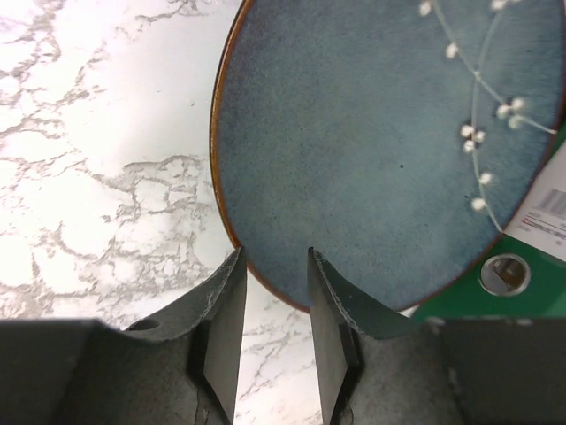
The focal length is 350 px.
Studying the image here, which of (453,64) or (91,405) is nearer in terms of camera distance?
(91,405)

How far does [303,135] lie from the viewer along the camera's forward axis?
0.555ft

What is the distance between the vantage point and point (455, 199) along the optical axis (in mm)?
219

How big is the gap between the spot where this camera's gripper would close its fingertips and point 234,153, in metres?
0.052

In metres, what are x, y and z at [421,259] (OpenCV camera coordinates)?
(0.089, 0.030, 0.220)

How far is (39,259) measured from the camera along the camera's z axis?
0.510 ft

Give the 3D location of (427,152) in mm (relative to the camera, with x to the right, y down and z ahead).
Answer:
(86, -36, 203)

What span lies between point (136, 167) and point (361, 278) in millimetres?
137

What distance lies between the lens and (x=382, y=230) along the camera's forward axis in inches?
8.16

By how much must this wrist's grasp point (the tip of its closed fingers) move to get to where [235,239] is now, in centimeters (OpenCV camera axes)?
(-1.9, -0.9, 1.2)

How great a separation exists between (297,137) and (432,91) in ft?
0.277

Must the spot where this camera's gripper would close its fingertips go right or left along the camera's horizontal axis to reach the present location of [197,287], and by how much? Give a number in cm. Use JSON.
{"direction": "left", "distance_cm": 2.3}

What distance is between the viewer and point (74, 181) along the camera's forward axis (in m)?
0.150

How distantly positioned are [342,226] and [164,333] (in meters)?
0.140

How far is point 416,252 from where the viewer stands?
0.218 m

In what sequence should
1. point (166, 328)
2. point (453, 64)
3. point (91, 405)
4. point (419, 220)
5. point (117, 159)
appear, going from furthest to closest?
point (419, 220), point (453, 64), point (117, 159), point (166, 328), point (91, 405)

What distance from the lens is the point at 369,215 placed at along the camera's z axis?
0.660ft

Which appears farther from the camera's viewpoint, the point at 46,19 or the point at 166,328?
the point at 46,19

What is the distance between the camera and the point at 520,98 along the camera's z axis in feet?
0.670

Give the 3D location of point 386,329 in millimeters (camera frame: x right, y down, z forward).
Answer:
(22, 24, 71)

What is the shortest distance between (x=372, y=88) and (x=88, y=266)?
6.53 inches

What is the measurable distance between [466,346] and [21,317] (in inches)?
7.64

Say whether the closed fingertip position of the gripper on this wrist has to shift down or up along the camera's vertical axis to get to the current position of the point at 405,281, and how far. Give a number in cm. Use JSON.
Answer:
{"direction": "down", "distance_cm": 2.2}

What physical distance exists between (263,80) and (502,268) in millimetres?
192

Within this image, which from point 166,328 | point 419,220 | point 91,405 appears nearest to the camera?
point 91,405

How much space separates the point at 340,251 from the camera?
198 mm

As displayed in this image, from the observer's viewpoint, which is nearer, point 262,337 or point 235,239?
point 235,239
